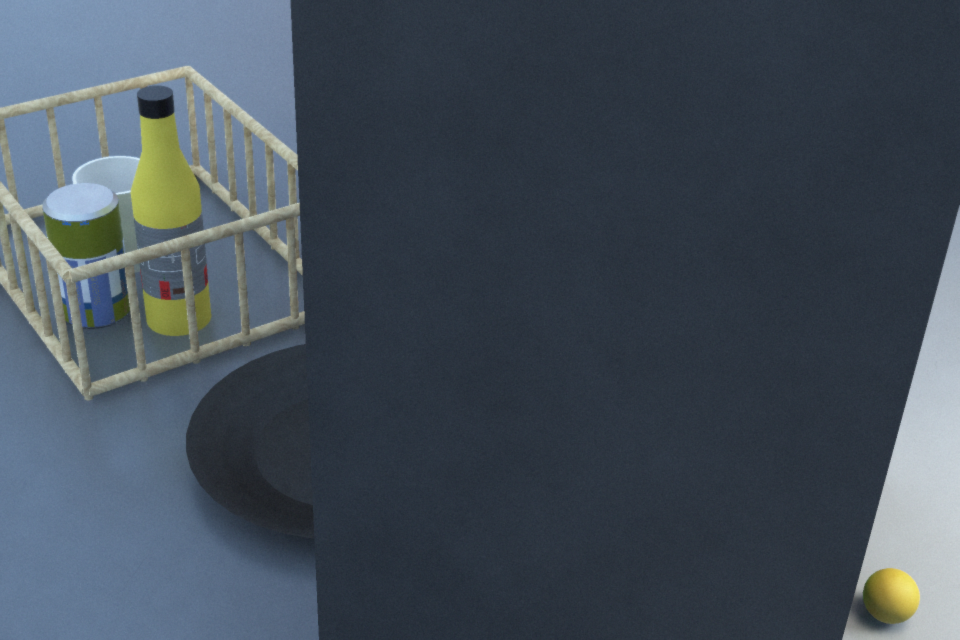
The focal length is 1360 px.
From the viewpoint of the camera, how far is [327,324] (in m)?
0.657

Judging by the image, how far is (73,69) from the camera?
1730 mm

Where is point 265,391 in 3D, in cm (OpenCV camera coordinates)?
(-18.6, 6.2, 117.5)

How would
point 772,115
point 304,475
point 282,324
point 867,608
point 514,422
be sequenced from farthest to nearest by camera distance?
point 282,324 → point 304,475 → point 867,608 → point 514,422 → point 772,115

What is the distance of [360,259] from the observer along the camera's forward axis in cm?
62.8

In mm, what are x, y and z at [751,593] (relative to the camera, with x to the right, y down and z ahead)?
(129, 130, 646)

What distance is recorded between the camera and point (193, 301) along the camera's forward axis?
3.899 ft

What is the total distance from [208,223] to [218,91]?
139 mm

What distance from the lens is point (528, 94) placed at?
55.0cm

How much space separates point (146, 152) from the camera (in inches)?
46.07

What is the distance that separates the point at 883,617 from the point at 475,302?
514 mm

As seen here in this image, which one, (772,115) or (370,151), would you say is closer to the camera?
(772,115)

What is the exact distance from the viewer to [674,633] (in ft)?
2.227

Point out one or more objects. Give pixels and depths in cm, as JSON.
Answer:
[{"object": "can", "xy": [88, 240], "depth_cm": 120.6}]

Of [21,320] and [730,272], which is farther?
[21,320]

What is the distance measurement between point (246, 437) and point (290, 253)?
186mm

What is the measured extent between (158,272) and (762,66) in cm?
81.5

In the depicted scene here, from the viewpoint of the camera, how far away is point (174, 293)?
4.041ft
